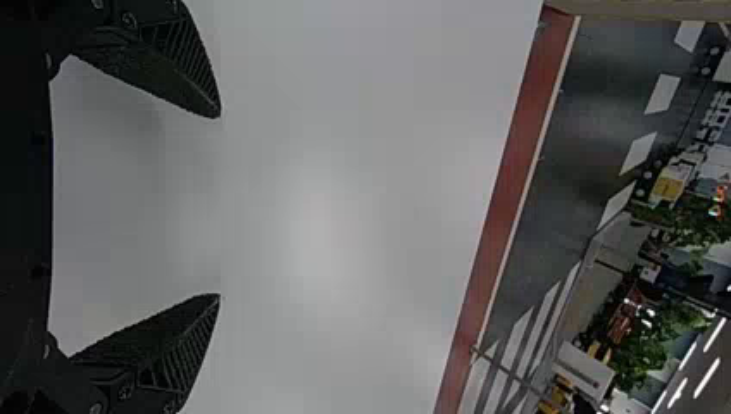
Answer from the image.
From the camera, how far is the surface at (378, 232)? 35 cm
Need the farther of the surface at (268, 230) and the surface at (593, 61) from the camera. The surface at (593, 61)
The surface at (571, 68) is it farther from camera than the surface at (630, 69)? No
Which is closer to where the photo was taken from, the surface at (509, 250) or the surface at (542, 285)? The surface at (509, 250)
